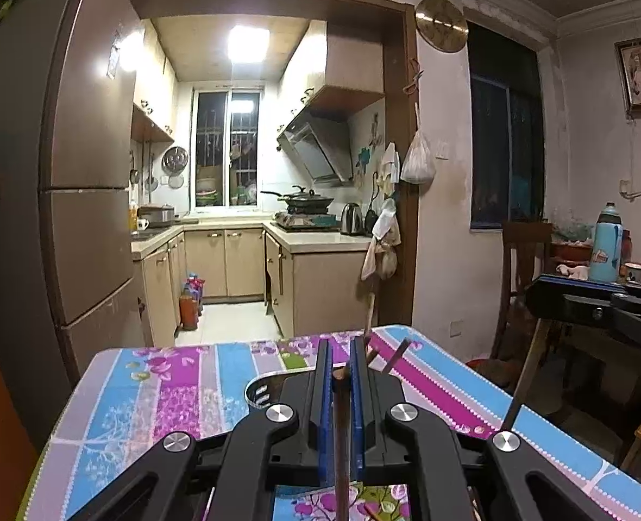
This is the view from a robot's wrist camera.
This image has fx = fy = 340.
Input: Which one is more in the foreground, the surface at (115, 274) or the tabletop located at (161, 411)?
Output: The tabletop located at (161, 411) is the nearer one.
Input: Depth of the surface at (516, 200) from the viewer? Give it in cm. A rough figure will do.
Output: That's 193 centimetres.
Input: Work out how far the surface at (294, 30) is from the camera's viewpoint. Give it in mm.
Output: Depth: 2107 millimetres.
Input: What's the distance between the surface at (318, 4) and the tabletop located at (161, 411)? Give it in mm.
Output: The distance is about 1805 millimetres.
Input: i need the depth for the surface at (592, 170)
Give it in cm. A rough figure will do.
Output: Estimated at 168 centimetres.
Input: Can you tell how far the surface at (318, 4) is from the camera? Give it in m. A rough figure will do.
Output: Close to 1.35 metres.
